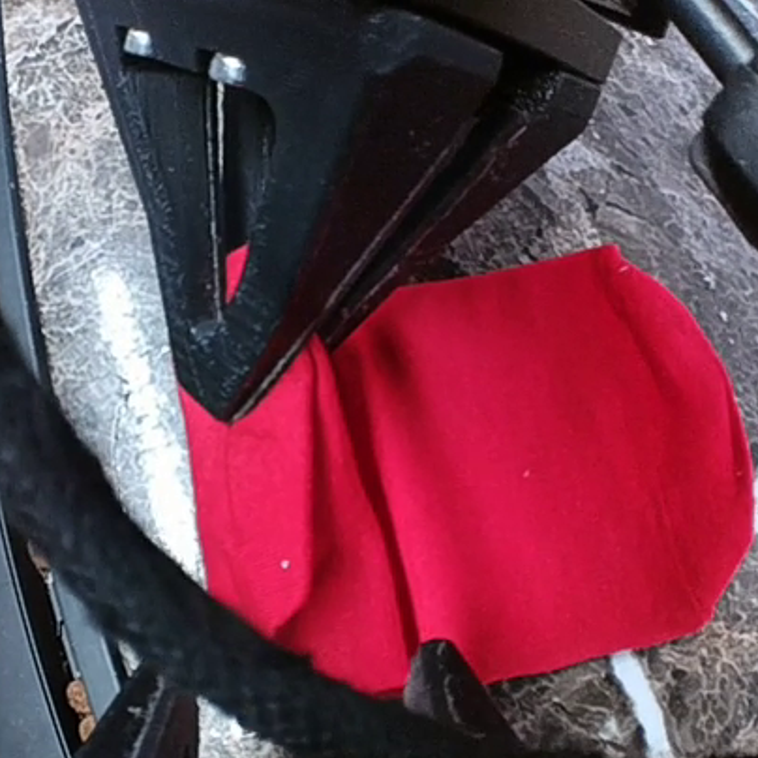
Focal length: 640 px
need to line the fingers up with the red fabric sock at (507, 477), which way, left or right? -> right
How far does the arm still need to advance before the fingertips are even with the red fabric sock at (507, 477)? Give it in inches. Digits only. -> 1.8
